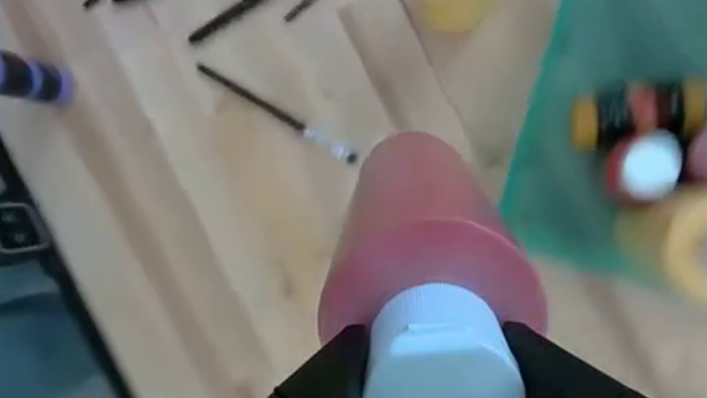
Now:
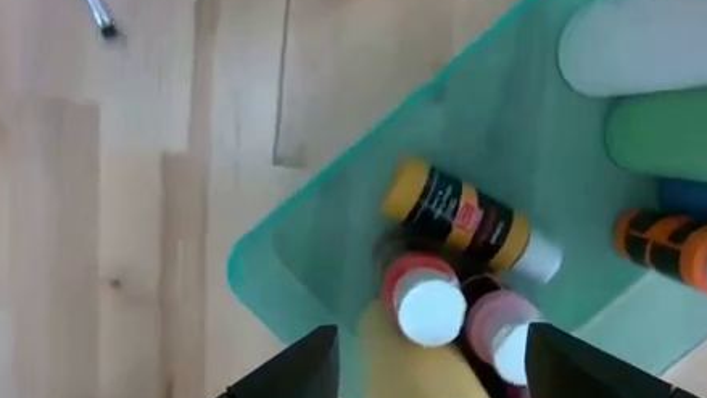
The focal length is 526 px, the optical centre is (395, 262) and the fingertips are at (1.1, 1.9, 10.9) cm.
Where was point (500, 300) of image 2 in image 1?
[704, 135]
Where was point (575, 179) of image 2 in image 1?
out of view
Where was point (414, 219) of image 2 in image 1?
[603, 137]
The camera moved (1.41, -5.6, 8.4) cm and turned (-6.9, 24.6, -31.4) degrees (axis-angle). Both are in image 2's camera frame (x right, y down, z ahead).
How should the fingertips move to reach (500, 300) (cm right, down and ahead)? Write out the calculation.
In image 1: (704, 135)
Lens distortion: small
Corrected for the turn = (704, 135) rotated by (6.9, -24.6, 31.4) degrees = (493, 195)
Parallax in y = 195 − 300 = -105 px
Pixels from centre = 195 − 262 = -67 px
Depth = (focal length × move down − pixels from centre × move ahead) / parallax = (526 × (-5.6) − (-67) × 8.4) / (-105) = (-2945.6 − (-562.8)) / (-105) = -2382.8 / (-105) = 22.7 cm
Right of the camera = (x − centre x) × depth / focal length = (500 − 395) × 22.7 / 526 = 4.5 cm
Down from the camera = (y − centre y) × depth / focal length = (300 − 262) × 22.7 / 526 = 1.6 cm
From the fingertips = (right, down, depth) − fingertips = (4.5, 1.6, 22.7) − (1.1, 1.9, 10.9) = (3.4, -0.3, 11.8) cm
Between the fingers? no
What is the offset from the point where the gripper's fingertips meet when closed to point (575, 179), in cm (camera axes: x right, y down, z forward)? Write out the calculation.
In image 1: out of view, so can't triangulate
Depth ≈ 30.0 cm
Right of the camera = (x − centre x) × depth / focal length = (575 − 395) × 30.0 / 526 = 10.3 cm
Down from the camera = (y − centre y) × depth / focal length = (179 − 262) × 30.0 / 526 = -4.7 cm
From the fingertips = (right, down, depth) − fingertips = (10.3, -4.7, 30.0) − (1.1, 1.9, 10.9) = (9.2, -6.6, 19.1) cm
Between the fingers? no
